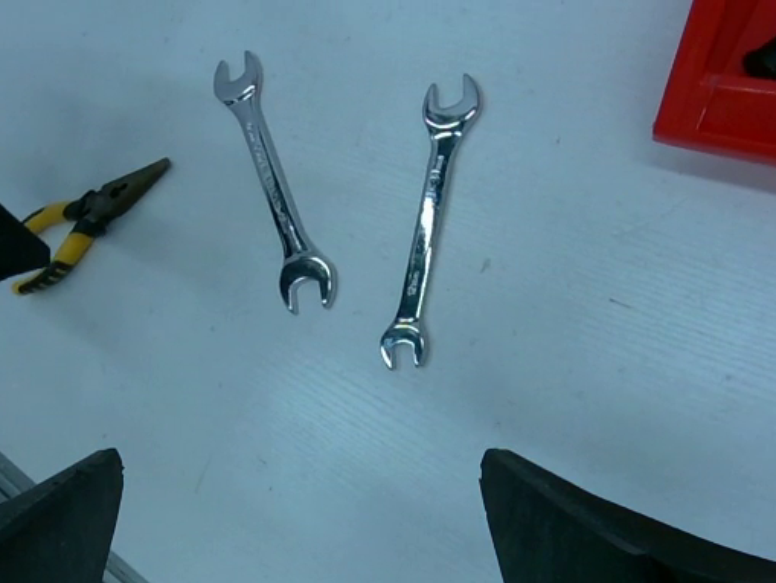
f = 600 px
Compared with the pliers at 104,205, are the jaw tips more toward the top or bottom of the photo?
bottom

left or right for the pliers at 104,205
left

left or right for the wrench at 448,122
right

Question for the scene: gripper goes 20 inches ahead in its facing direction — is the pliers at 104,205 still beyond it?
no

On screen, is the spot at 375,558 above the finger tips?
no

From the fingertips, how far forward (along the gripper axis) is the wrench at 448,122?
21.2 centimeters

